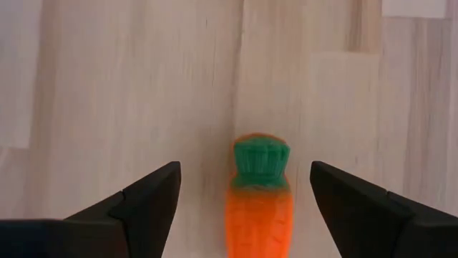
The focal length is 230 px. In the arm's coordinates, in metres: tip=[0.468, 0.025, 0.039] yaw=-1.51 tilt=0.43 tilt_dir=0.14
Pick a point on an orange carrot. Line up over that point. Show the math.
Orange carrot: at (259, 208)
Where the gripper would land: (247, 167)
Error right in the image: about 0.006 m
Error up in the image: about -0.020 m
Image right, in the arm's axes = (cos(yaw), sin(yaw)) = (cos(-1.51), sin(-1.51)) = (0.061, -0.998)
Image up, in the arm's axes = (-sin(yaw), cos(yaw)) = (0.998, 0.061)
Move = error right * image right + error up * image up = 0.006 * (0.061, -0.998) + (-0.020) * (0.998, 0.061) = (-0.020, -0.007) m
Goal = tip + move = (0.468, 0.025) + (-0.020, -0.007) = (0.448, 0.018) m
Distance to move = sqrt((-0.020)^2 + (-0.007)^2) = 0.021 m
Lined up before the move (within 0.02 m)? 0.021 >= 0.02, so no
